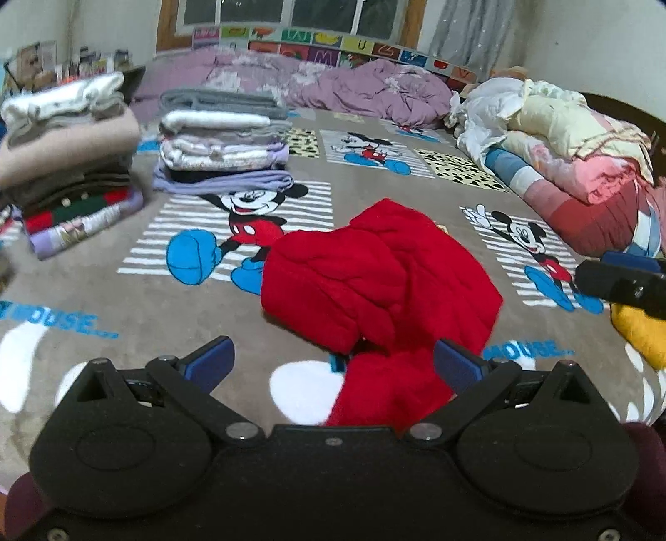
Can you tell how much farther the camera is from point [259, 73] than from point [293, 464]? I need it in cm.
120 centimetres.
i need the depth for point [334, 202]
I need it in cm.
57 centimetres.
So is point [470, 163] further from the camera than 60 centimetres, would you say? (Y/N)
Y.
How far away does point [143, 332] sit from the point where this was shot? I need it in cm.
28 centimetres.
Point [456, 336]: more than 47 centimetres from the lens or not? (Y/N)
N.
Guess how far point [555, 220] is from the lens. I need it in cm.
67 centimetres.
